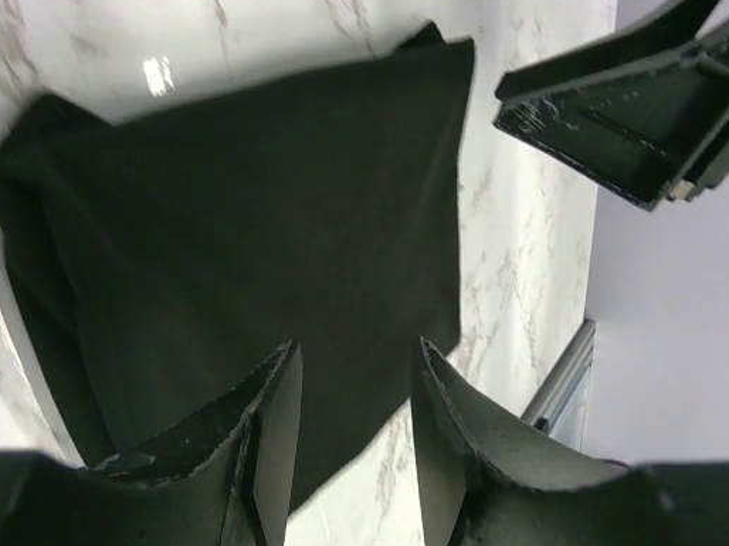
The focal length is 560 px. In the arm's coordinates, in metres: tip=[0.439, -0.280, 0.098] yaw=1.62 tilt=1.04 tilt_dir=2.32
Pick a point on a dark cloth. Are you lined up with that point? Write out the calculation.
Dark cloth: at (195, 236)
Going straight down, the gripper lands at: (189, 299)
Offset right in the image ~ 0.006 m
Offset up in the image ~ 0.021 m
Image right, in the arm's axes = (cos(yaw), sin(yaw)) = (cos(1.62), sin(1.62)) = (-0.049, 0.999)
Image up, in the arm's axes = (-sin(yaw), cos(yaw)) = (-0.999, -0.049)
Move = offset right * image right + offset up * image up = 0.006 * (-0.049, 0.999) + 0.021 * (-0.999, -0.049) = (-0.021, 0.005) m
New position = tip + move = (0.439, -0.280) + (-0.021, 0.005) = (0.418, -0.275) m
Distance to move = sqrt((-0.021)**2 + 0.005**2) = 0.022 m
Lined up (within 0.02 m)? 0.022 >= 0.02, so no
